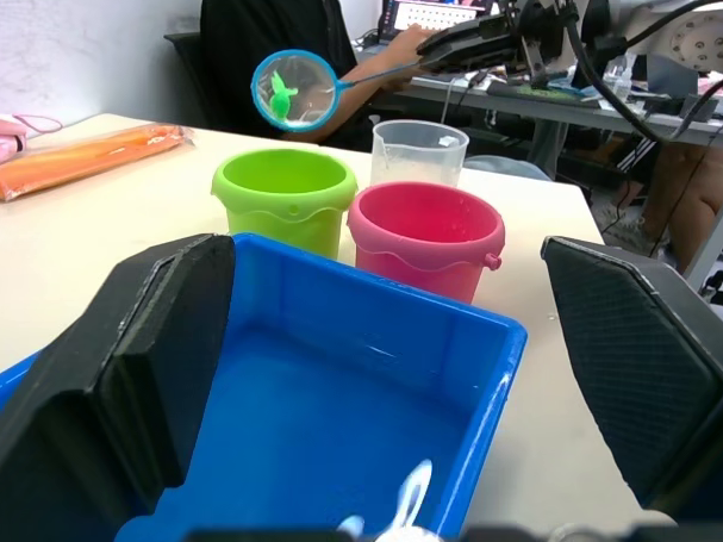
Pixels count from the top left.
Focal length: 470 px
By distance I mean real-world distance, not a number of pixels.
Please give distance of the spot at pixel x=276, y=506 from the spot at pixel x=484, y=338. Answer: Approximately 133 mm.
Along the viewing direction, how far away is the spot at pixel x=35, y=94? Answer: Approximately 674 mm.
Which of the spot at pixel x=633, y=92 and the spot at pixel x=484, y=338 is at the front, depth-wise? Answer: That would be the spot at pixel x=484, y=338.
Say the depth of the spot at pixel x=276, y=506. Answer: Approximately 218 mm.
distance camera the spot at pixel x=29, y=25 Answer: The spot at pixel x=29, y=25 sits about 652 mm away.
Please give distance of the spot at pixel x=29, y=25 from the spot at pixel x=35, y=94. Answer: That's roughly 91 mm.
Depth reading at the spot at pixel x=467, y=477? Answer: Roughly 176 mm.
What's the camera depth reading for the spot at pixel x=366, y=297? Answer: About 276 mm.
